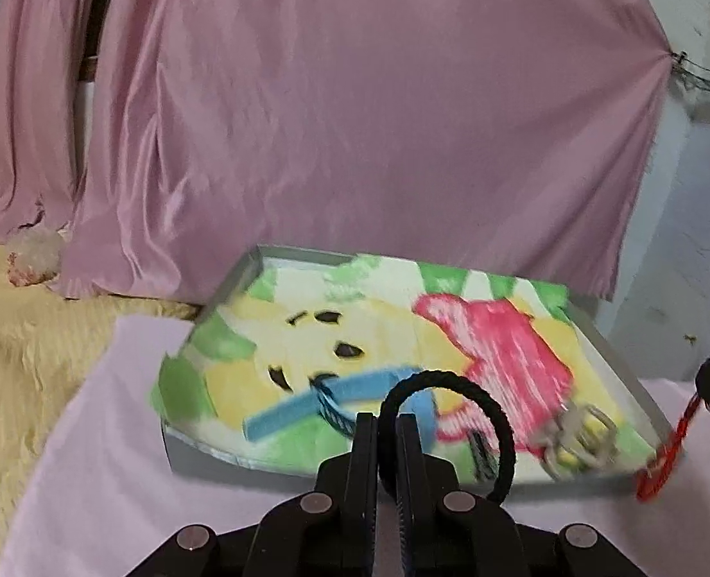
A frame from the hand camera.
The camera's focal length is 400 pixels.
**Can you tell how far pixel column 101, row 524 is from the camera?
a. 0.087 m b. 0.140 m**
b.

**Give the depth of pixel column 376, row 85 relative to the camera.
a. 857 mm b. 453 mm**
a.

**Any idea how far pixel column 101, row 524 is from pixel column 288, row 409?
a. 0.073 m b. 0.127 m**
b.

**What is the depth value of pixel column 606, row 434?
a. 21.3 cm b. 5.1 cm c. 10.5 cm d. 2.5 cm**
a.

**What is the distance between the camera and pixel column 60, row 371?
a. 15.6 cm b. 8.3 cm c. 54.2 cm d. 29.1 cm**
c.

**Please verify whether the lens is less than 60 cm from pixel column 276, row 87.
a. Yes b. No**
b.

